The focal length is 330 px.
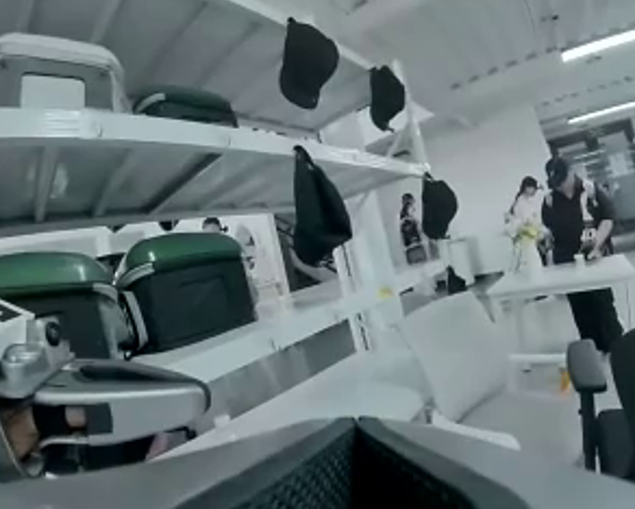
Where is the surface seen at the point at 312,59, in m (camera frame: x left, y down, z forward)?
(0.025, -0.527, 0.823)

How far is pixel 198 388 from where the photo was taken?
0.163 metres

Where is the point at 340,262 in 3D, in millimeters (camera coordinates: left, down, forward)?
(-127, 43, 1846)

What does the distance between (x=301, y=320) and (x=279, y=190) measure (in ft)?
2.161

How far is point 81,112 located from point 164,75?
68.3 centimetres

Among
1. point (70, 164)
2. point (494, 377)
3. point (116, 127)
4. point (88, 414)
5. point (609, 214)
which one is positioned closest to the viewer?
point (88, 414)

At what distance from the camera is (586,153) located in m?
4.120

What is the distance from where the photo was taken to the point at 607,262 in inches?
59.18

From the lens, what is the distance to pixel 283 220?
151.86 inches

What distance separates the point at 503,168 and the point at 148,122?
15.925 ft

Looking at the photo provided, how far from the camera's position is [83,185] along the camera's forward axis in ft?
2.379

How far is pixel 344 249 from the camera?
1.840 m

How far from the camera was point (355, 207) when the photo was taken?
1748 mm

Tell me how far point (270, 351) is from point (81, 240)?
8.852ft

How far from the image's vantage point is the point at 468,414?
1.070m

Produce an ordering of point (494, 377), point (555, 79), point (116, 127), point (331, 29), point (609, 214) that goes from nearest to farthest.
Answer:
point (116, 127)
point (494, 377)
point (609, 214)
point (331, 29)
point (555, 79)

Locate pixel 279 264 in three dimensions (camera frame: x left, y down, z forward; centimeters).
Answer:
(44.0, 11.1, 379.0)

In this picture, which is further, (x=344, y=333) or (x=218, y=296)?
(x=344, y=333)

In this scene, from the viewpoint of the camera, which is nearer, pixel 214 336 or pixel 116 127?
pixel 116 127

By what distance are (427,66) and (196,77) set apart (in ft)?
9.269

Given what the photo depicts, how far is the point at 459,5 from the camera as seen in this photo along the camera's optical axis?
2.100m

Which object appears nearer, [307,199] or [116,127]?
[116,127]

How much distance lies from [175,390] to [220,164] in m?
0.730
